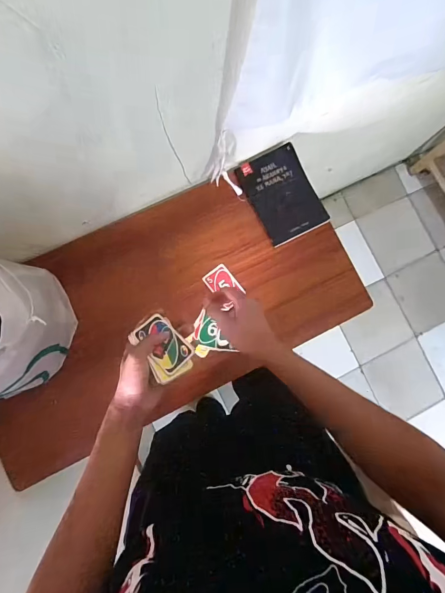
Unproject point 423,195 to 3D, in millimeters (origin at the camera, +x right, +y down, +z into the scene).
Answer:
(933, -470, 1538)

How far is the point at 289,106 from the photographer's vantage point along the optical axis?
0.569 meters

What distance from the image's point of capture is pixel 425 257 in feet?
5.000

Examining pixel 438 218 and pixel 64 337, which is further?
pixel 438 218

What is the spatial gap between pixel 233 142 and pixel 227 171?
10.0 cm

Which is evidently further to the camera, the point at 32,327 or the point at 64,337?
the point at 64,337

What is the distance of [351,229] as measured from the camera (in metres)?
1.533

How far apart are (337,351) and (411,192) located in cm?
82.1

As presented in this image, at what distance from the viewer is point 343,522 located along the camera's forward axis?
259 millimetres

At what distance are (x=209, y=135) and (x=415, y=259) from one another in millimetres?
1311

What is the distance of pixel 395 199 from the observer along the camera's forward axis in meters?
1.545

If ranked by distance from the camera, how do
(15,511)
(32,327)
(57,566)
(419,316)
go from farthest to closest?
(419,316)
(15,511)
(32,327)
(57,566)

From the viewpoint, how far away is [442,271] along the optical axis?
1.522 metres

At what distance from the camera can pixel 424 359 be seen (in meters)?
1.505

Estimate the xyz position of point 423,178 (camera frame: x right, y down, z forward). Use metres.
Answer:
(0.918, -0.538, 1.517)

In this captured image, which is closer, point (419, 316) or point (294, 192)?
point (294, 192)

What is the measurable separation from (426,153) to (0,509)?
1.844 metres

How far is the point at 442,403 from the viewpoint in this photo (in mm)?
1487

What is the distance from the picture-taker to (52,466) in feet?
2.186

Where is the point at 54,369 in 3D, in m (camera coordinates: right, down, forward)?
(-0.322, 0.140, 0.636)

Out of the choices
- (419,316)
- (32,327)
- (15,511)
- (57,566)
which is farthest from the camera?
(419,316)

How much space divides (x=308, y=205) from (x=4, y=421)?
74.8cm

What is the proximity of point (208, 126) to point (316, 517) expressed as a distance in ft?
1.817
